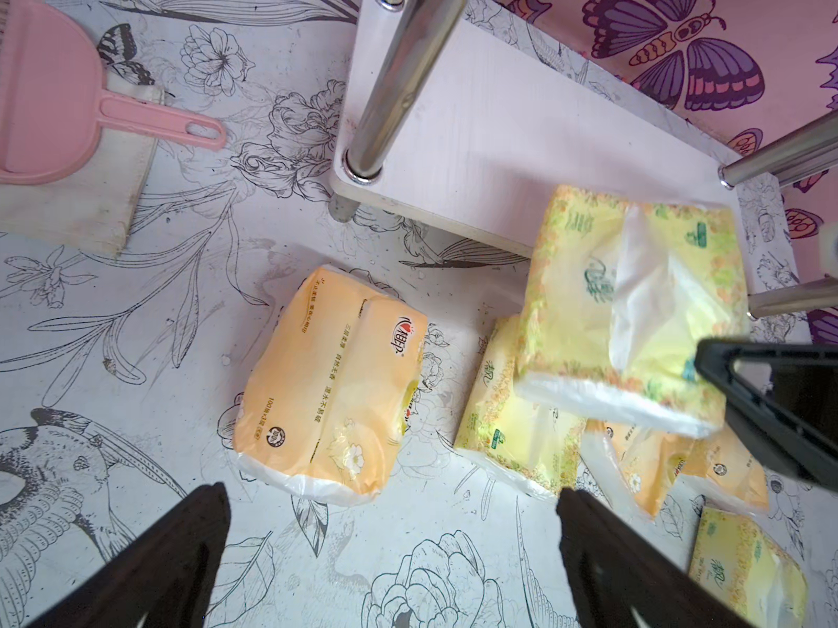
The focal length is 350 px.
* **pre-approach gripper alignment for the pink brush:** left 24cm, up 10cm
